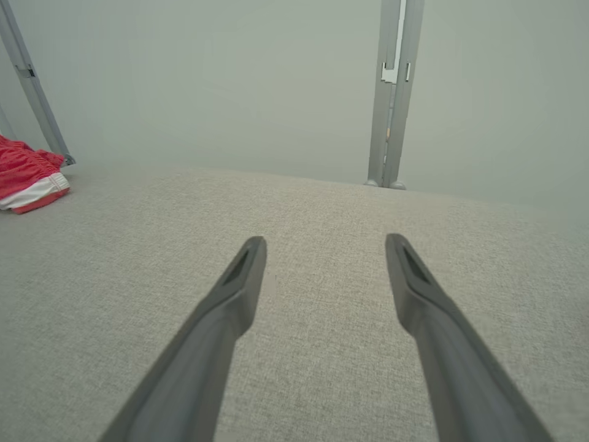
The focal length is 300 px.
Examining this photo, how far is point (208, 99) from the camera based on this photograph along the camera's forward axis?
763 mm

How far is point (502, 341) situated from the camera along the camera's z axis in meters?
0.201

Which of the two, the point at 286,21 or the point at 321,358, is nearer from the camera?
the point at 321,358

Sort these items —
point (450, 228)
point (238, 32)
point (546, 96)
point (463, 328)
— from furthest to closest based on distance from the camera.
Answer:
point (238, 32) → point (546, 96) → point (450, 228) → point (463, 328)

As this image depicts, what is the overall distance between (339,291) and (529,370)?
5.42 inches

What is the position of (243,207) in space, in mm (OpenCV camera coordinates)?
(-61, -16, 375)

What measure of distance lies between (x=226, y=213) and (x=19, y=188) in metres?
0.279

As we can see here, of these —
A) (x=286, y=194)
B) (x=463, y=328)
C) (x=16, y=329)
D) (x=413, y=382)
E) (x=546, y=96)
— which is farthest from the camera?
(x=546, y=96)

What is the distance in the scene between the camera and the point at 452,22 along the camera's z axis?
53.2 cm

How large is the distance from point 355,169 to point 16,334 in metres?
0.654

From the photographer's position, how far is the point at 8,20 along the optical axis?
78.9cm

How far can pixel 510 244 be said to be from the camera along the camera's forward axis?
0.959ft

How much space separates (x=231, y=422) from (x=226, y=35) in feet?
2.383

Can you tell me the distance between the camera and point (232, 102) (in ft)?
2.450

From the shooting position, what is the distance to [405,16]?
1.806 ft

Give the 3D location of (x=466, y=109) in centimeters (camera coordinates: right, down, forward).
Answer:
(35.6, -23.0, 59.5)

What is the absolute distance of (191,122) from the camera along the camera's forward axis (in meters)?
0.813

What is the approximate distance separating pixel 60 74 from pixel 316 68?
72.6cm

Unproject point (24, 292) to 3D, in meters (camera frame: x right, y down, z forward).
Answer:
(-0.240, 0.064, 0.277)

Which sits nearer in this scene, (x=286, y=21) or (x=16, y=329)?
(x=16, y=329)

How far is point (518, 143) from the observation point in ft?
1.941

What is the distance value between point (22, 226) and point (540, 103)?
0.858 meters

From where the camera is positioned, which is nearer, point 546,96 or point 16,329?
point 16,329
